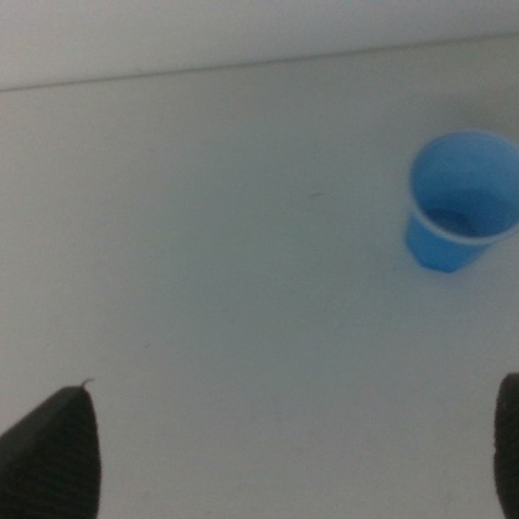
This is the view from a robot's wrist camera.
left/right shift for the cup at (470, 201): Right 12.0 cm.
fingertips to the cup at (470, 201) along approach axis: 30.1 cm.
